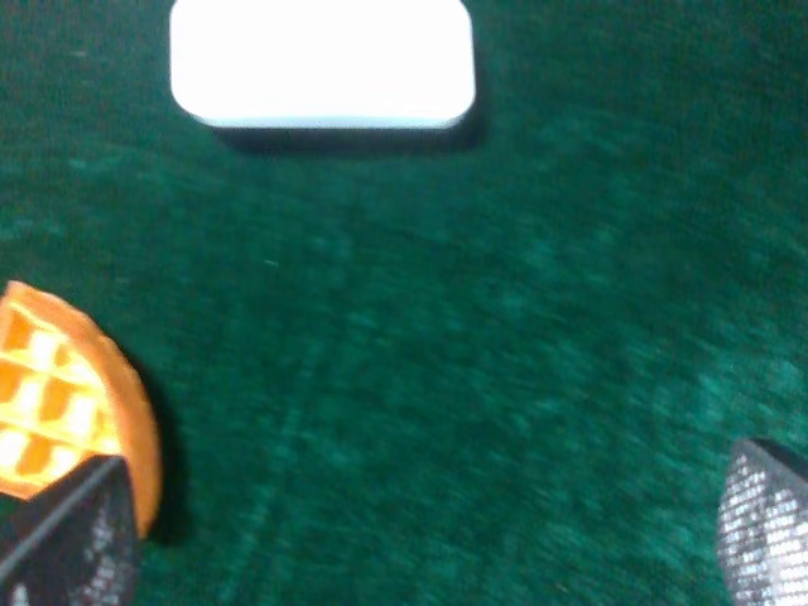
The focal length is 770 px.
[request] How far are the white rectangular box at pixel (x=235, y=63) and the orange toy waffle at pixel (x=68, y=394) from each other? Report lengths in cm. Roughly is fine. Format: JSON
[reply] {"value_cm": 16}
